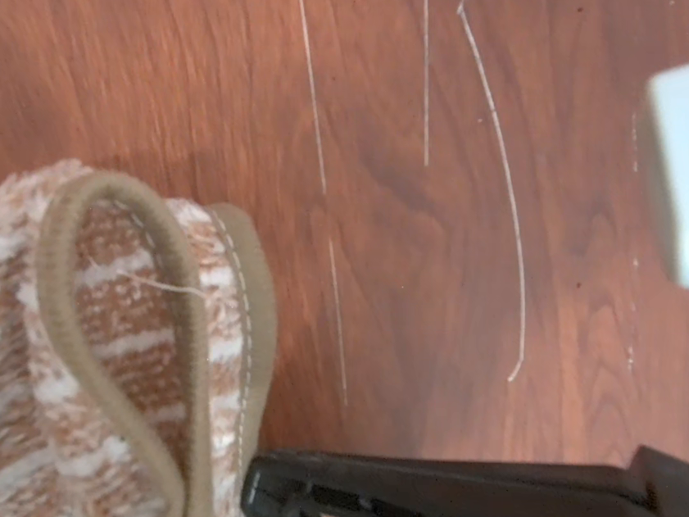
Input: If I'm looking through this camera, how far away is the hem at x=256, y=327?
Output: Roughly 13.1 centimetres.
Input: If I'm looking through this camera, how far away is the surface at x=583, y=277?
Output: Roughly 23.4 centimetres.
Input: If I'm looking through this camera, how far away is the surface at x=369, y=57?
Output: Roughly 16.2 centimetres.
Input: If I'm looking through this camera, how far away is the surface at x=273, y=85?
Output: Roughly 14.2 centimetres.
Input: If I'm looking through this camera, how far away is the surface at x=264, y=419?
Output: Roughly 15.0 centimetres.
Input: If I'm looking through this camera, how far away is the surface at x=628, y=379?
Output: Roughly 26.0 centimetres.
